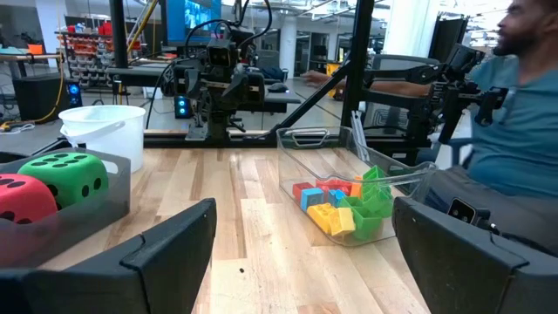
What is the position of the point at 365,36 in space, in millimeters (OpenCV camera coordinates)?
(210, -309, 701)

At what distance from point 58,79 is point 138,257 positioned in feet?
14.353

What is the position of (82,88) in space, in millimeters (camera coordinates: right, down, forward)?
(-2616, -938, 3674)

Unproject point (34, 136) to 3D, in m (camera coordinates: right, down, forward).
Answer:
(-2.605, -0.248, 2.947)

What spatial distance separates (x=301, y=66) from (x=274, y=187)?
12.641ft

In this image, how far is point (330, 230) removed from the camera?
39.9 cm

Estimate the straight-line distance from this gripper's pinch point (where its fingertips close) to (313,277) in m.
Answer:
0.246

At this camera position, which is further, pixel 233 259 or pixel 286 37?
pixel 286 37

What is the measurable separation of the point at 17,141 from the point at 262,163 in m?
3.349

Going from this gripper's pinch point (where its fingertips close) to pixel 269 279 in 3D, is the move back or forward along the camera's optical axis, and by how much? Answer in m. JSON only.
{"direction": "forward", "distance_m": 0.208}

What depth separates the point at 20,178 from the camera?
33.1cm

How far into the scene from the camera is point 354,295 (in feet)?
0.994

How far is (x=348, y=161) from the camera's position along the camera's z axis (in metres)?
0.696

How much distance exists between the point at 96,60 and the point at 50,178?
13.380ft

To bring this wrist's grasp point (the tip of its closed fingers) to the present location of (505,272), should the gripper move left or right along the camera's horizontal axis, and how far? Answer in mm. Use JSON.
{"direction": "right", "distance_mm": 38}

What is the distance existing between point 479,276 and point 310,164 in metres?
0.596

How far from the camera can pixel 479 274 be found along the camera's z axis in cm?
6.7

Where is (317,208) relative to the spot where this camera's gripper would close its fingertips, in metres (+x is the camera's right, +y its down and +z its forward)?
(0.044, 0.055, 0.318)

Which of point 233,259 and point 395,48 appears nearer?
point 233,259

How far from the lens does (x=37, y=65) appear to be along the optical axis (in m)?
3.547

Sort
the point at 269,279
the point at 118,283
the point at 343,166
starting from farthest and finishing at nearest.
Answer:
1. the point at 343,166
2. the point at 269,279
3. the point at 118,283

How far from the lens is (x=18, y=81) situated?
124.13 inches

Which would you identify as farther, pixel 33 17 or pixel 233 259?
pixel 33 17

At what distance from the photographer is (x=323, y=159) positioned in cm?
69.9

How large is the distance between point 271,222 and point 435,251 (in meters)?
0.358

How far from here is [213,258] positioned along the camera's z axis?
34.5 cm

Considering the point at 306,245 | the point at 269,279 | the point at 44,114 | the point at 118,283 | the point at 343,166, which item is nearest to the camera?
the point at 118,283
